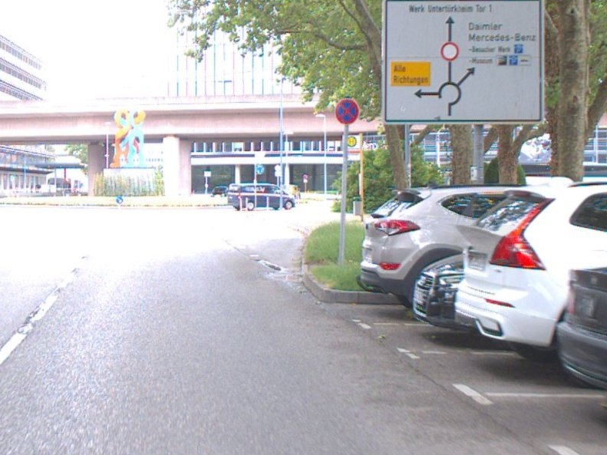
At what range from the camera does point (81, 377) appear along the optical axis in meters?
10.1

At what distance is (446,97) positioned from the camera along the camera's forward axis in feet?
64.8

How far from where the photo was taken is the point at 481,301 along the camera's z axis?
1090cm

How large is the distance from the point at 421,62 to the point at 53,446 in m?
13.3

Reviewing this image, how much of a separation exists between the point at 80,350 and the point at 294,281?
31.5 ft

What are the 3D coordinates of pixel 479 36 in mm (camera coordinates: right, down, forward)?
(2735, -2858, 19688)

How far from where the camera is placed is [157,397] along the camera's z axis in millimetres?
9235

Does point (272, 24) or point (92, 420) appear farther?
point (272, 24)

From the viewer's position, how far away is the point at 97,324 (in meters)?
14.3

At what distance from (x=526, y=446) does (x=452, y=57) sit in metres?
12.6

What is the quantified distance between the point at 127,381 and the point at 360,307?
720 centimetres

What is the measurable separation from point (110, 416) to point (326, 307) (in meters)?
8.51

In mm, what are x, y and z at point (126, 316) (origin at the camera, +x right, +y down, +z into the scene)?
(-2186, 1051, 15202)

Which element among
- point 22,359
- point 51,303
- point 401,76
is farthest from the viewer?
point 401,76

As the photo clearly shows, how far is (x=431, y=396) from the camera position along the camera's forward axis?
380 inches

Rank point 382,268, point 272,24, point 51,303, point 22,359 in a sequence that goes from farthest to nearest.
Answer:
point 272,24
point 51,303
point 382,268
point 22,359

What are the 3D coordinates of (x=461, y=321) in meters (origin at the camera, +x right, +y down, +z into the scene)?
(1.43, 0.81, 11.55)

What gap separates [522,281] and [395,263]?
489 centimetres

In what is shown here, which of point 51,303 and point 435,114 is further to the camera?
point 435,114

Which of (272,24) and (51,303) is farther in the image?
(272,24)

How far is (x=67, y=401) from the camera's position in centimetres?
889

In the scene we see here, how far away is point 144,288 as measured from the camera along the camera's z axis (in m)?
19.5

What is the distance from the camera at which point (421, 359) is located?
1178cm
